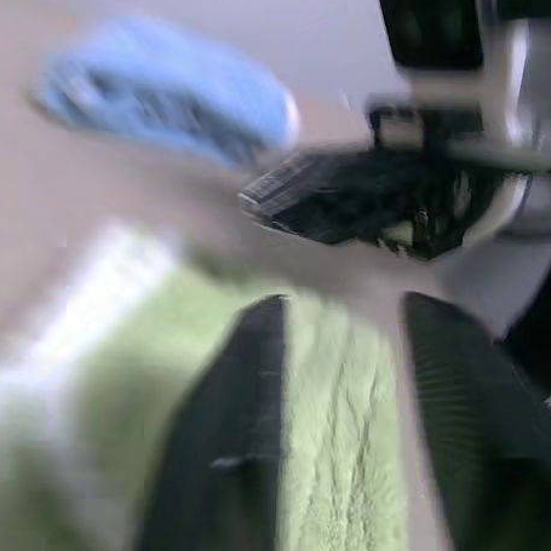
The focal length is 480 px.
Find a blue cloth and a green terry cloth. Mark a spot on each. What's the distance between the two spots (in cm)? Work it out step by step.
Blue cloth: pixel (147, 79), depth ≈ 31.8 cm
Green terry cloth: pixel (63, 501), depth ≈ 12.3 cm
Offset in the image plane ≈ 19.2 cm
Depth offset = 31.8 − 12.3 = 19.5 cm
Total distance = √(offset in the image plane² + depth offset²) = √(19.2² + 19.5²) = 27.4 cm
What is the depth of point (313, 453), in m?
0.16
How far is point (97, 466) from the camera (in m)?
0.13
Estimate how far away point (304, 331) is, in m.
0.22
